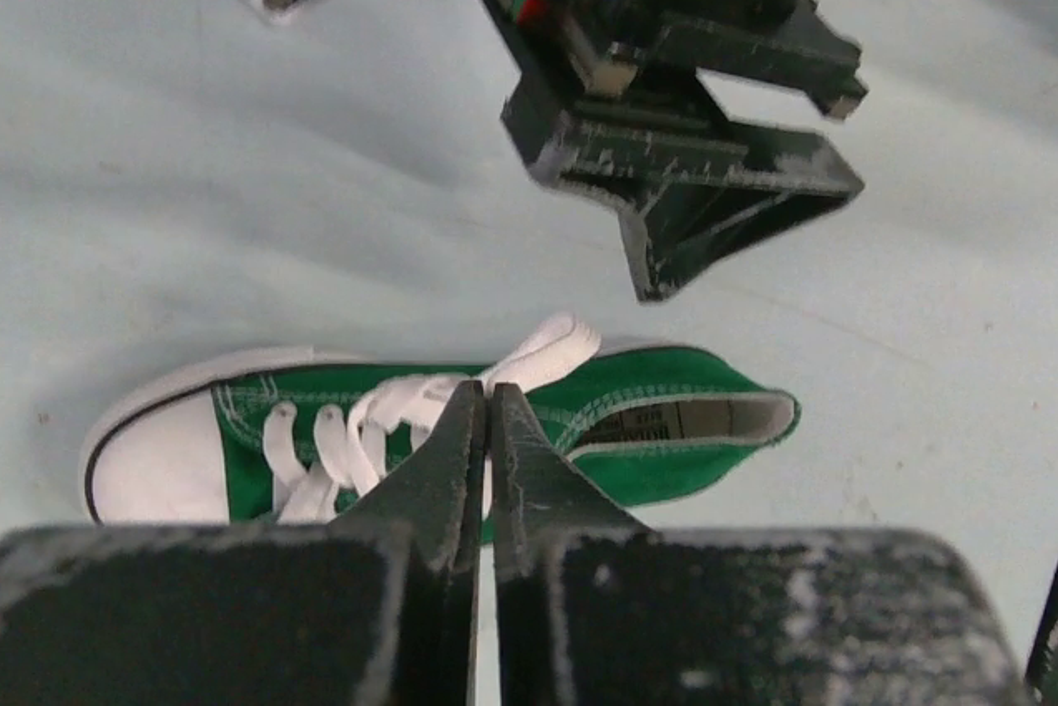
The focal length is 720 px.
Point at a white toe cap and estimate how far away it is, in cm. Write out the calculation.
Position in the image: (156, 480)
Edges: (88, 470), (222, 455)
Apparent span = √((222 − 88)² + (470 − 455)²) = 135 px
Physical span ≈ 5.3 cm
Depth = focal length × physical span / apparent span = 720 × 5.3 / 135 = 28.3 cm
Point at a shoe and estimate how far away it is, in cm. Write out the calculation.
Position in the image: (269, 432)
Edges: (89, 434), (795, 400)
Apparent span = √((795 − 89)² + (434 − 400)²) = 707 px
Physical span ≈ 26.4 cm
Depth = focal length × physical span / apparent span = 720 × 26.4 / 707 = 26.9 cm
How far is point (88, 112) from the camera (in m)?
0.290
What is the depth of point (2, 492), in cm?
28.3
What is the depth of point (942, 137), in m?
0.337
